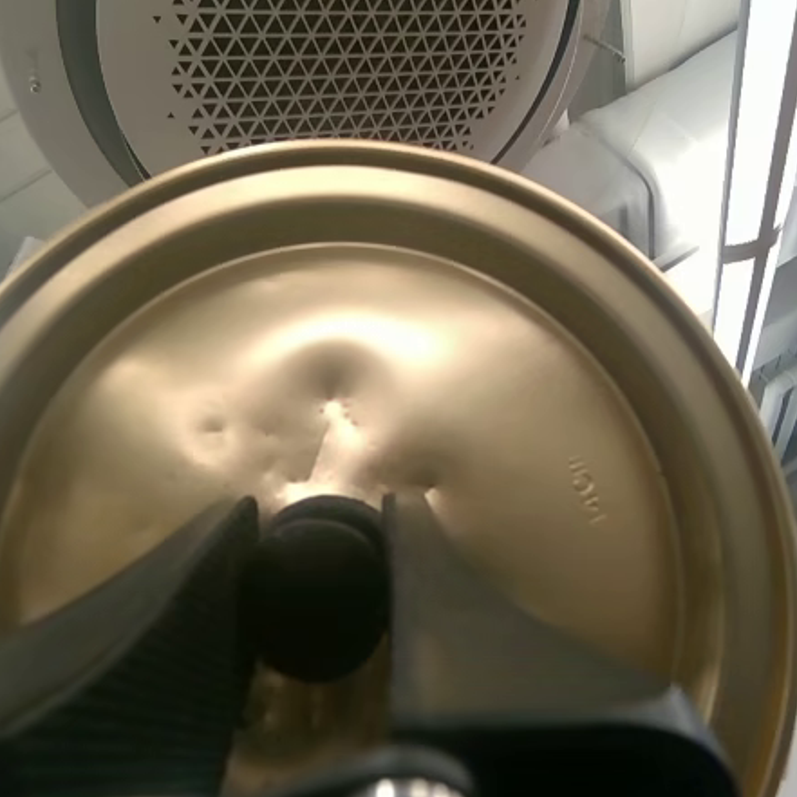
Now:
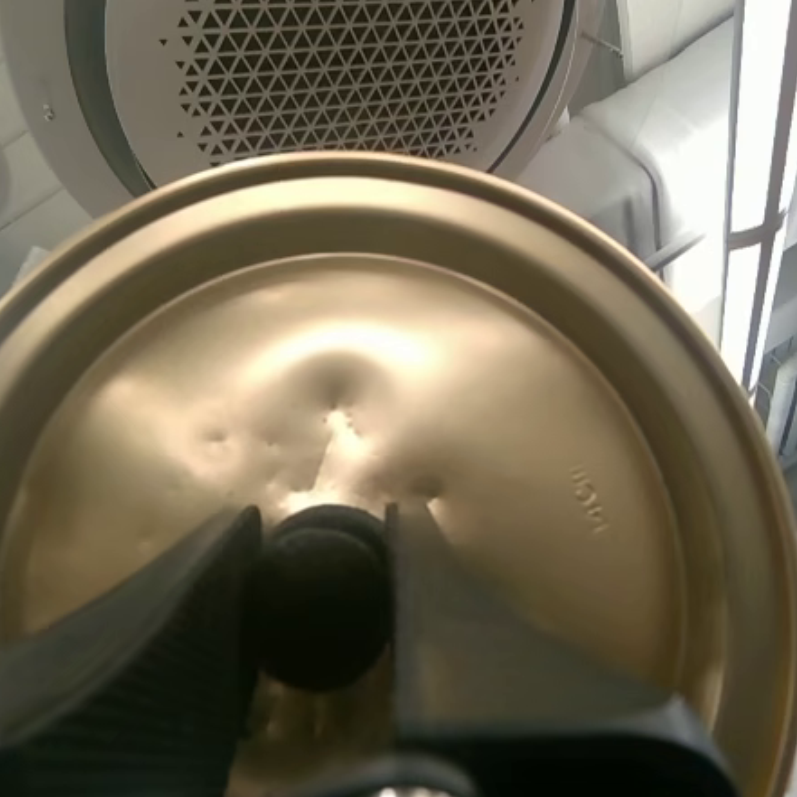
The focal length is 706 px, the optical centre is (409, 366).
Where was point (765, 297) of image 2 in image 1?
[756, 313]
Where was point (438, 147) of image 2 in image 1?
[434, 142]
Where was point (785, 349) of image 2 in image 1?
[773, 367]
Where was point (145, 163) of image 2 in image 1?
[135, 146]
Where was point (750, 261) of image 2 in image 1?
[743, 275]
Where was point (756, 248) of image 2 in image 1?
[749, 263]
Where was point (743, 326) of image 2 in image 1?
[734, 340]
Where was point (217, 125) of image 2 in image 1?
[210, 108]
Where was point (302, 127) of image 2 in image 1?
[297, 115]
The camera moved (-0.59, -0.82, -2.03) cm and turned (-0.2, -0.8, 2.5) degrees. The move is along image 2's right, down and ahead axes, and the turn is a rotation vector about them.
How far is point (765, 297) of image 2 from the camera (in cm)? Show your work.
In image 1: (756, 313)
Lens distortion: small
Without the rotation = (756, 313) rotated by (0.2, 0.8, -2.5) degrees = (766, 295)
Disparity in y = 295 - 297 = -2 px, too small to triangulate
Depth ≈ 223.5 cm
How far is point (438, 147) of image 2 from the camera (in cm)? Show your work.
In image 1: (434, 142)
Lens distortion: small
Without the rotation = (434, 142) rotated by (0.2, 0.8, -2.5) degrees = (434, 138)
Disparity in y = 138 - 147 = -9 px, too small to triangulate
Depth ≈ 124.1 cm
